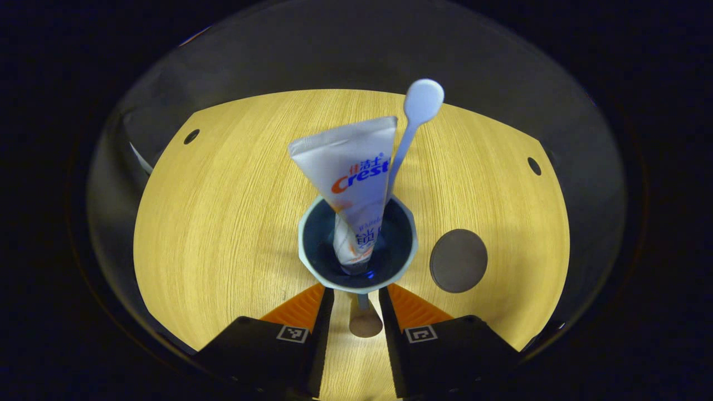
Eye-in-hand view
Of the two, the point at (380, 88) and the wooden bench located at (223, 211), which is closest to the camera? wooden bench located at (223, 211)
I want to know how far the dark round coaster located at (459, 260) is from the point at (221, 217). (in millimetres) 360
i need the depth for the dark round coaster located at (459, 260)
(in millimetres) 207
